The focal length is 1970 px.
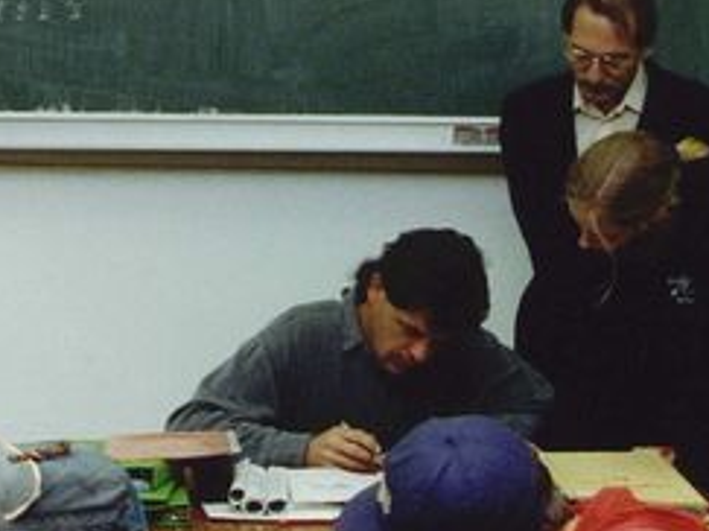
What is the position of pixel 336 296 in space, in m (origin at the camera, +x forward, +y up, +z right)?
(4.61, -0.07, -0.04)

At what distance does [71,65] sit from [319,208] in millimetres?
659

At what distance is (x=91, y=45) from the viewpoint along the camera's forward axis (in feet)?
14.7

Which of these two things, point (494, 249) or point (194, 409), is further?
point (494, 249)

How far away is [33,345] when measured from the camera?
4671 mm

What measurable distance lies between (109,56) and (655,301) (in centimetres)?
139

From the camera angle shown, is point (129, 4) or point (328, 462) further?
point (129, 4)

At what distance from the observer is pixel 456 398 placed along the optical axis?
155 inches

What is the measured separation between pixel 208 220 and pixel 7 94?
55 centimetres

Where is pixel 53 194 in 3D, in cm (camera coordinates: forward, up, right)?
(461, 17, -70)

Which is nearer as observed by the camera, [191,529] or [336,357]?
[191,529]

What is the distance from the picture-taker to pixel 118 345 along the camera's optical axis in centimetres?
467

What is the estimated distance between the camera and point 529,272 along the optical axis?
462 cm

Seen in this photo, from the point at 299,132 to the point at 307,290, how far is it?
1.26 feet

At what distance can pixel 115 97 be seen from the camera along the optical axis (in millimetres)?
4496

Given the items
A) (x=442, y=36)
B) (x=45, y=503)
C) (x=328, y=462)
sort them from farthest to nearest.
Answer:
(x=442, y=36) > (x=328, y=462) > (x=45, y=503)

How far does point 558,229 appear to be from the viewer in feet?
14.0

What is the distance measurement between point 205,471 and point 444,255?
640 mm

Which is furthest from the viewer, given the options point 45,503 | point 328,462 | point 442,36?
point 442,36

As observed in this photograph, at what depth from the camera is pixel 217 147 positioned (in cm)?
451

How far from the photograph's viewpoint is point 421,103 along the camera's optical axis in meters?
4.50

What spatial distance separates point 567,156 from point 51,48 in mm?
1196

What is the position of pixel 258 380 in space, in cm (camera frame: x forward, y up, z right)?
(392, -23, -19)
